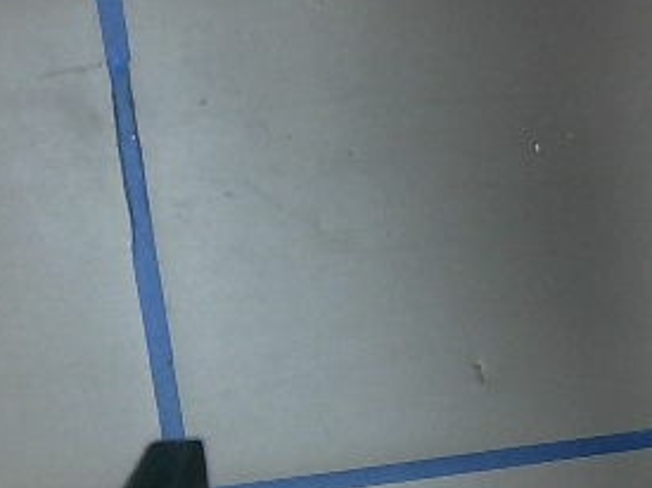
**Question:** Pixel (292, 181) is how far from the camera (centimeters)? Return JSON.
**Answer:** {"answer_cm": 47.0}

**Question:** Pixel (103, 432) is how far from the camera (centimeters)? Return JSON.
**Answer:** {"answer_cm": 50.6}

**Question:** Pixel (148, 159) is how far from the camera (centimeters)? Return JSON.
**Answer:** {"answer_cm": 46.7}

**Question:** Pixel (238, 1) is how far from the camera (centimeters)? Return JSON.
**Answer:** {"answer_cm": 44.6}

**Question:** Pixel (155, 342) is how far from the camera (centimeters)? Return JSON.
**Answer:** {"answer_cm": 49.2}

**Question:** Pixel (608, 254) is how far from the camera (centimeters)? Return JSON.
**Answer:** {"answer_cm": 48.3}

